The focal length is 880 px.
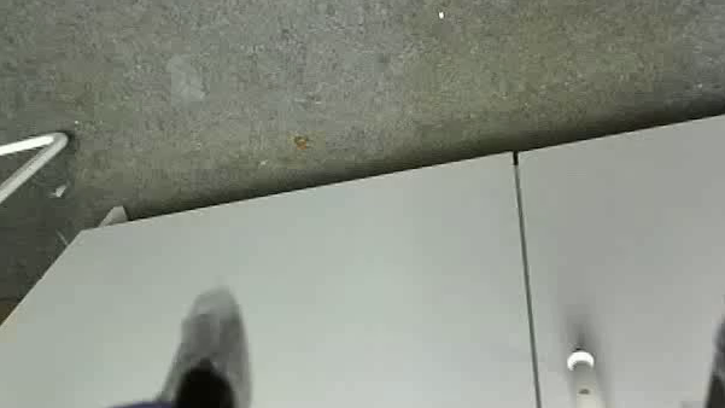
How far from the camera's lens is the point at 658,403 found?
23.31 inches

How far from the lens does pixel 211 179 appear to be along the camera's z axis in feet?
3.751

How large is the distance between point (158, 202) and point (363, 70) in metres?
0.331

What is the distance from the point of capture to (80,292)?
961 mm

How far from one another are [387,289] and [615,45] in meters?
0.411

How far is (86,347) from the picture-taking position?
851 millimetres

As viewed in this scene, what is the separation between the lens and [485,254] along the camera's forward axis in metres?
0.822

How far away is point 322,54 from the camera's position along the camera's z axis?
105.7cm

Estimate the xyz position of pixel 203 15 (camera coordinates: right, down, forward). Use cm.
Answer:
(-18.9, -22.2, 105.2)

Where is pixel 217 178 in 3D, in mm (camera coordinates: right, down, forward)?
(-189, -33, 1141)

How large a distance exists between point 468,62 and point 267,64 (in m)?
0.236

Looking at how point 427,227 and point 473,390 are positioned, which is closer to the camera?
point 473,390

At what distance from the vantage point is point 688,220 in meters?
0.791

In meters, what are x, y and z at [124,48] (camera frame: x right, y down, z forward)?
(-0.292, -0.189, 1.082)

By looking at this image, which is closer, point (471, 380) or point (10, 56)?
point (471, 380)

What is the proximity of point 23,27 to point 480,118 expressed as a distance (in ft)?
1.867

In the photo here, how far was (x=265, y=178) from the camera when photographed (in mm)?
1132

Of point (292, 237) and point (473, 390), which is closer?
point (473, 390)

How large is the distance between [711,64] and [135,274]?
0.672 metres

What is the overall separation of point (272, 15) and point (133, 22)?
0.562 feet

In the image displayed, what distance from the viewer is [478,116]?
1.066m
